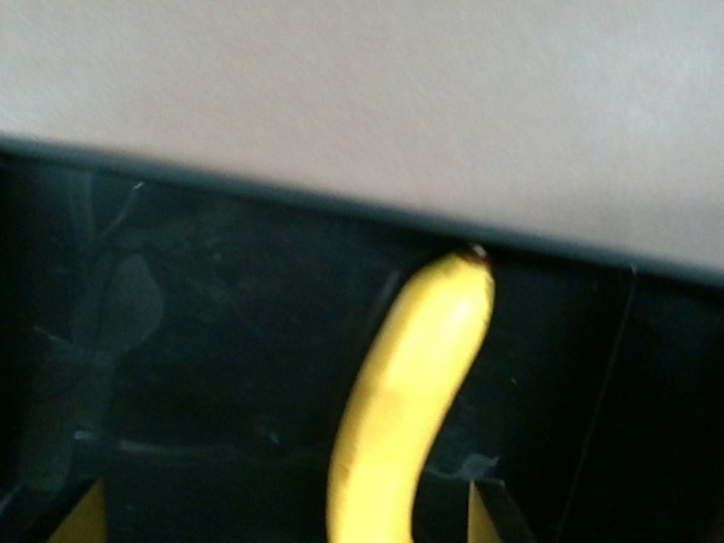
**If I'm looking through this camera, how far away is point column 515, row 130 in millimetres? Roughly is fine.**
270

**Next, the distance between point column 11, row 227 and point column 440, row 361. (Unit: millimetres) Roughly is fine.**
190

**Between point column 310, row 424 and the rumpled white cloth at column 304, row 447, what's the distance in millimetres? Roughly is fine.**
Not visible

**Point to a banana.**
column 409, row 449

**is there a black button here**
No

